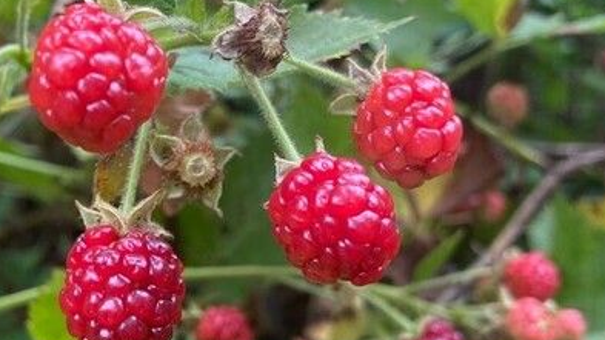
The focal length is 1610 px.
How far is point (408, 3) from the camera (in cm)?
36.0
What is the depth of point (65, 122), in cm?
19.3
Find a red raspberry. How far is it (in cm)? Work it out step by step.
Pixel: (96, 77)
Edges: (83, 3), (108, 153)
Size in pixels = √((108 − 83)² + (153 − 3)²) = 152 px
True size ≈ 1.8 cm
Depth = focal length × true size ÷ size in pixels = 1610 × 1.8 ÷ 152 = 19.1 cm
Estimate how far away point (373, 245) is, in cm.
20.2
